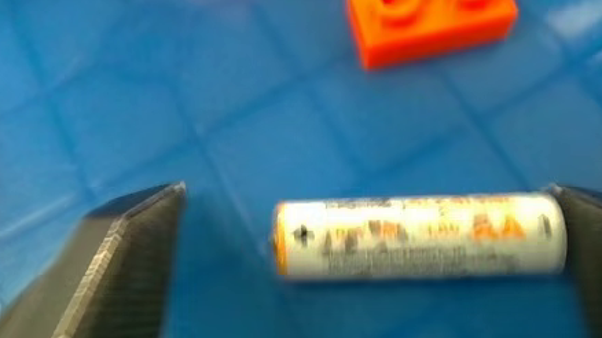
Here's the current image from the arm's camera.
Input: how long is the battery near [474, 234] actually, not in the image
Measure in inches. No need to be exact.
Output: 2 inches end to end.
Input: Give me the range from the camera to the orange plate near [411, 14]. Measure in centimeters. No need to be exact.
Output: The camera is 11 centimeters from the orange plate near [411, 14].
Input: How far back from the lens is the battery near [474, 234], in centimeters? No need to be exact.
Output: Close to 9 centimeters.
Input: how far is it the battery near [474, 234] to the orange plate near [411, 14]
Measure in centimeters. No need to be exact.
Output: Estimated: 5 centimeters.
